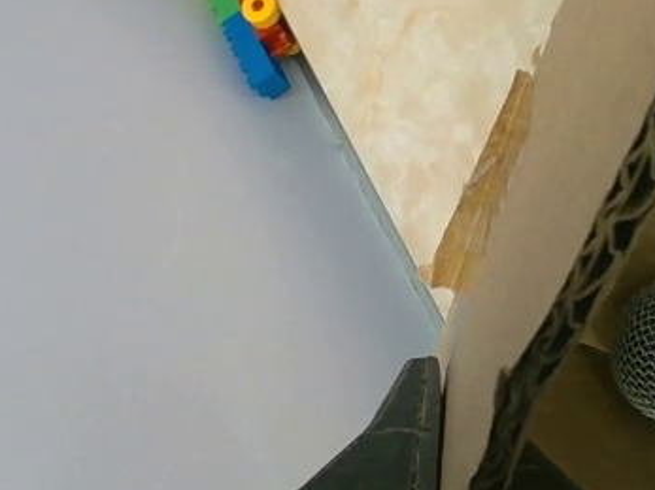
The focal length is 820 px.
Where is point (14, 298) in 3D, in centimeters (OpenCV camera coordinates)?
(-16.8, 3.0, 47.0)

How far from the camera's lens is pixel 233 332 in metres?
0.530

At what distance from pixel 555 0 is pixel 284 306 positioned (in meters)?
0.264

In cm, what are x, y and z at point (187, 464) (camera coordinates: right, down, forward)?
(-7.6, 12.3, 46.5)

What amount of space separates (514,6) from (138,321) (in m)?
0.287

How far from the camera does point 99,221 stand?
526mm

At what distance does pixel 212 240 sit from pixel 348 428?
0.155m

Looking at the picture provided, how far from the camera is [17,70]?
557mm

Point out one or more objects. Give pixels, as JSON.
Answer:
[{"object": "cardboard wall", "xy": [578, 208]}]

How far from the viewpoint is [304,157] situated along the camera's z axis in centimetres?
65.5

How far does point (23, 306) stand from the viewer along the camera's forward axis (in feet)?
1.545

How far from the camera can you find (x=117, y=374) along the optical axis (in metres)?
0.475

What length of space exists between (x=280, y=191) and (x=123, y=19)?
0.559 feet

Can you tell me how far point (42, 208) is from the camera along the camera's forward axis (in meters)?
0.511

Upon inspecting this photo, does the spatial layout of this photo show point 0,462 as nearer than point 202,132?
Yes

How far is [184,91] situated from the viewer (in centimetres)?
62.7

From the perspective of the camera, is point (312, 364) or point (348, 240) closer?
point (312, 364)

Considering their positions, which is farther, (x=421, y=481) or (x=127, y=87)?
(x=127, y=87)
